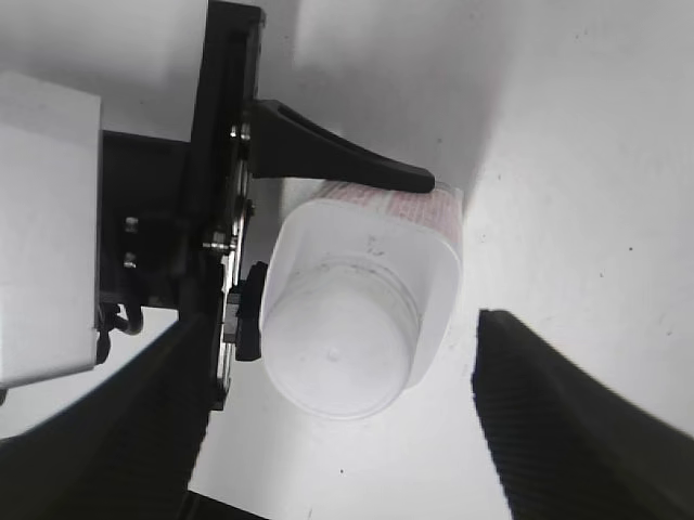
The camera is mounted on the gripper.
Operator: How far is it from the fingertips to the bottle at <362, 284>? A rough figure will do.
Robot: 2 centimeters
